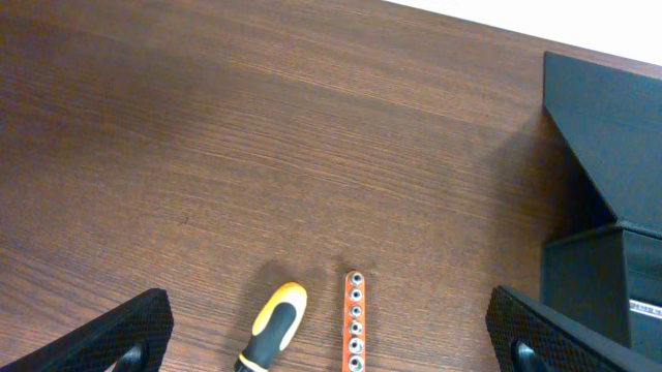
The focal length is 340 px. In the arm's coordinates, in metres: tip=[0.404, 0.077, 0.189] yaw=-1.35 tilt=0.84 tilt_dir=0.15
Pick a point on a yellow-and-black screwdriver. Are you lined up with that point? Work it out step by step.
Yellow-and-black screwdriver: pixel (281, 314)
Going straight down, the gripper lands at: (313, 314)
Gap right in the image ≈ -0.025 m
Gap up in the image ≈ -0.001 m
Image right, in the arm's axes = (cos(yaw), sin(yaw)) = (cos(-1.35), sin(-1.35)) = (0.219, -0.976)
Image up, in the arm's axes = (-sin(yaw), cos(yaw)) = (0.976, 0.219)
Move = gap right × image right + gap up × image up = -0.025 × (0.219, -0.976) + (-0.001) × (0.976, 0.219) = (-0.006, 0.024) m
New position = tip + move = (0.404, 0.077) + (-0.006, 0.024) = (0.398, 0.101) m
Distance to move = √((-0.006)² + 0.024²) = 0.025 m
Lined up (within 0.02 m)? 0.025 ≥ 0.02, so no
